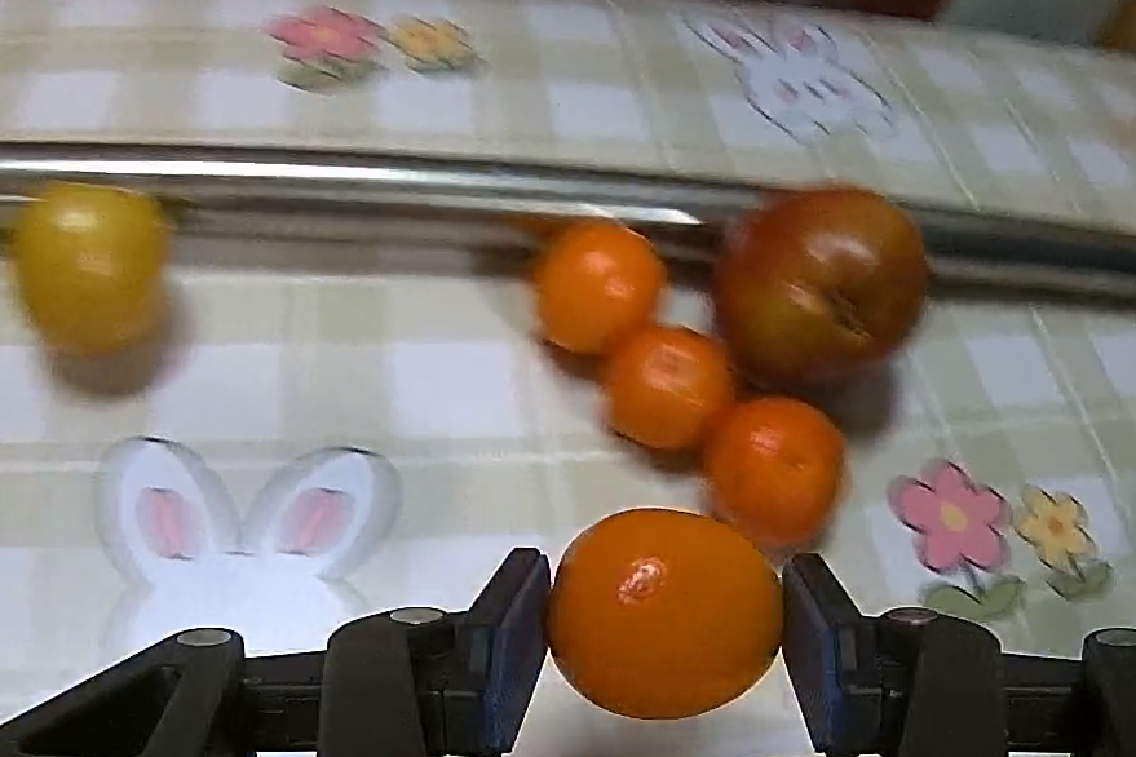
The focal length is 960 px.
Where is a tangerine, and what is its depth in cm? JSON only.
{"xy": [664, 612], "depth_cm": 13.4}
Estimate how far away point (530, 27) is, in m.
0.38
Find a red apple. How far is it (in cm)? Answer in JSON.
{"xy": [818, 283], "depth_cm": 25.3}
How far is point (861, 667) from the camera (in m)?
0.11
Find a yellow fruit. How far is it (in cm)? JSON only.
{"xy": [91, 266], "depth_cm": 20.6}
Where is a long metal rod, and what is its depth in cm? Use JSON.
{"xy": [370, 189], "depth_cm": 26.5}
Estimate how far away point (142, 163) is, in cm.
24.1
